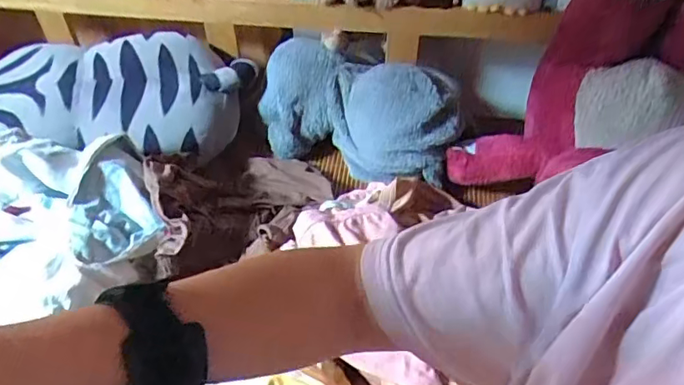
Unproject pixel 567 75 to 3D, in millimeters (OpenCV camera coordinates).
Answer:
(361, -188, 866)

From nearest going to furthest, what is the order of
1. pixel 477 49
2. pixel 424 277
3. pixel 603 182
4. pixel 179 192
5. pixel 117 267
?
pixel 603 182, pixel 424 277, pixel 117 267, pixel 179 192, pixel 477 49

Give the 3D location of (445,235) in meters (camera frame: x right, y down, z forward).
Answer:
(0.059, 0.025, 0.309)

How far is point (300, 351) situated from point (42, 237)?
575mm

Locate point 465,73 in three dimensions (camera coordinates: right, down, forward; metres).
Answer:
(0.236, -0.228, 1.037)

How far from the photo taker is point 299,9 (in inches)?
40.06

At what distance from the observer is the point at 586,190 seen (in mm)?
261

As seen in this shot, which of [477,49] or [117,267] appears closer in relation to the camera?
[117,267]

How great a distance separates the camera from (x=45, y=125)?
921 mm

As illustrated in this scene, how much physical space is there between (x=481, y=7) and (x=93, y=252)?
83.8cm

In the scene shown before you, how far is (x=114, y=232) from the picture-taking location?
732 millimetres

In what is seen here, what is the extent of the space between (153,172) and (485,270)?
2.072ft

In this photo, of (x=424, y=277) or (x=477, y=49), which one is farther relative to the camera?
(x=477, y=49)

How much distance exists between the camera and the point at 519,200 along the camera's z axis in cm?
29.3

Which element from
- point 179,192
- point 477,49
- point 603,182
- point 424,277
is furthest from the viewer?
point 477,49

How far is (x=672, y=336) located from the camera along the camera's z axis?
0.759ft

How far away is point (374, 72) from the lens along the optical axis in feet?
3.315

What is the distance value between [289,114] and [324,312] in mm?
738

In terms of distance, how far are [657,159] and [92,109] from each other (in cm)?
91.4

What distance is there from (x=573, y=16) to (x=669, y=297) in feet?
2.384

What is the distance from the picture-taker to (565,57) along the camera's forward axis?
2.817 ft

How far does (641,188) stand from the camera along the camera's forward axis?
9.57 inches

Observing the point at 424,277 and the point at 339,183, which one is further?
the point at 339,183
